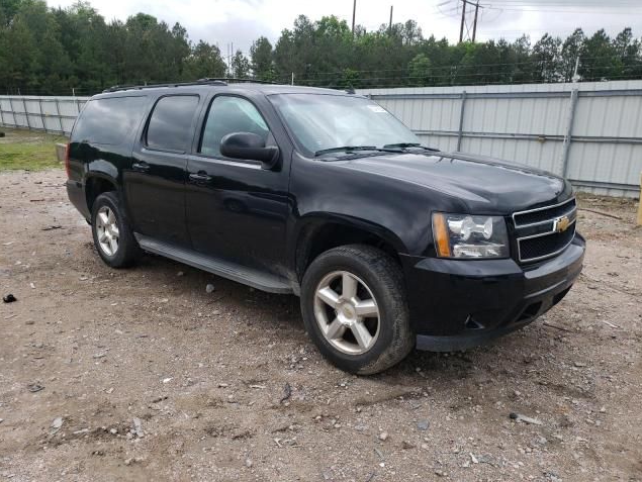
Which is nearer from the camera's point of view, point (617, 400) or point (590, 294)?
point (617, 400)

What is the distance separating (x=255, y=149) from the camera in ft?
11.5

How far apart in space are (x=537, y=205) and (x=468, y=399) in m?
1.23

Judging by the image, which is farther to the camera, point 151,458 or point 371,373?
point 371,373

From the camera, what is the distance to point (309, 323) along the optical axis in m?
3.48

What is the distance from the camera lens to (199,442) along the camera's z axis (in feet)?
8.85

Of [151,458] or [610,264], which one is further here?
[610,264]

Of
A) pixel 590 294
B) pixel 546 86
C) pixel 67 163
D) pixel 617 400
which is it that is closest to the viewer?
pixel 617 400

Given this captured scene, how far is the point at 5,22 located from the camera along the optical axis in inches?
2642

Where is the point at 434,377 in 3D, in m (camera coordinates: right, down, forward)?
(0.74, 0.89, 3.36)

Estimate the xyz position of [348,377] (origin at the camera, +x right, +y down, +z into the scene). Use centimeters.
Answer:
(17, 88, 332)

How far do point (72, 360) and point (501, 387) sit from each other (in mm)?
2876

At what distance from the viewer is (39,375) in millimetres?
3370

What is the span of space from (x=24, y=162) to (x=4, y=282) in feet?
43.5

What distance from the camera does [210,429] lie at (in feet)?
9.19

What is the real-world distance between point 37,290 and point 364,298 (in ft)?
11.3

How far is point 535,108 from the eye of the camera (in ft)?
39.8

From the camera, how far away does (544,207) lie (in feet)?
10.3

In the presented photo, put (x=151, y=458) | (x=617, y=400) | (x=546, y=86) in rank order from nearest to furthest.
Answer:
(x=151, y=458) → (x=617, y=400) → (x=546, y=86)

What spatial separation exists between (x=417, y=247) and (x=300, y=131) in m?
1.35

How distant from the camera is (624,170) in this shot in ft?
36.3

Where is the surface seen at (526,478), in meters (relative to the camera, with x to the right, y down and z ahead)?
(0.97, 1.13, 2.45)

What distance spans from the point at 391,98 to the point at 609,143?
6135 mm
